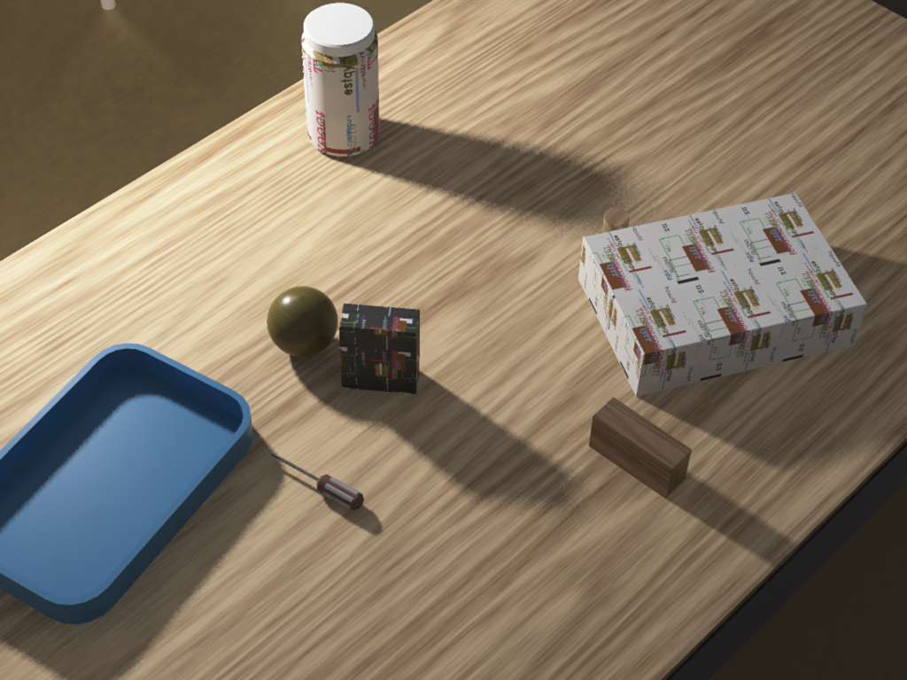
Q1. How far is the ball seen at (302, 321) away from the block seen at (639, 447)? Give it in centimetres. No need to be exact.
A1. About 33 centimeters

Q2. How far is the box seen at (719, 293) away from the screwdriver seen at (332, 488)? Give it in centimetres. No need to be exact.
A2. About 41 centimeters

Q3. How far is point (200, 502) away from point (50, 306)? Give it in centimetres. No need to be exact.
A3. About 29 centimeters

Q4. How far is point (173, 309) away from point (833, 316)? Give it in centimetres. No need to be exact.
A4. About 63 centimeters

Q5. How far is point (612, 437) away from point (6, 497)? Give it in centimetres. No need to be exact.
A5. About 53 centimeters

Q6. Where along the depth axis is the ball seen at (302, 321), counting from the camera? Give it in centimetres. No need to be exact.
A6. About 147 centimeters

Q7. What distance separates the block seen at (639, 447) from the camera? Give it in centimetres. No need to be exact.
A7. About 140 centimeters

Q8. Point (200, 502) — depth? Give it in centimetres. No need to be exact.
A8. About 140 centimeters

